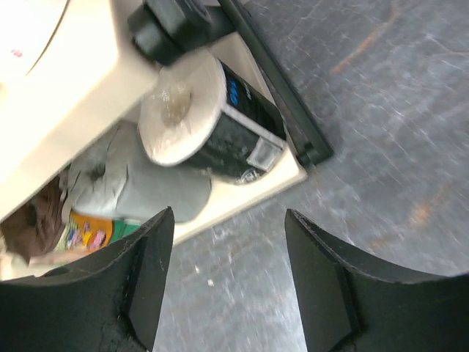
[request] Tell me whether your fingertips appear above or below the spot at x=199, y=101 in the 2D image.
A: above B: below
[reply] B
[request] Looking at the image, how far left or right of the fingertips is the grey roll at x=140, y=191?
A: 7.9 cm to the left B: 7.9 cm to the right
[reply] A
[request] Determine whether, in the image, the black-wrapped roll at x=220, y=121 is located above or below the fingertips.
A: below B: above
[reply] B
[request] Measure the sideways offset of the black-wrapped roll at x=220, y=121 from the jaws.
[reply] 0.7 cm to the left
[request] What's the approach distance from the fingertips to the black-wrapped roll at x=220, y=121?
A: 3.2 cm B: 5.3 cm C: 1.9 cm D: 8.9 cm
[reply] D
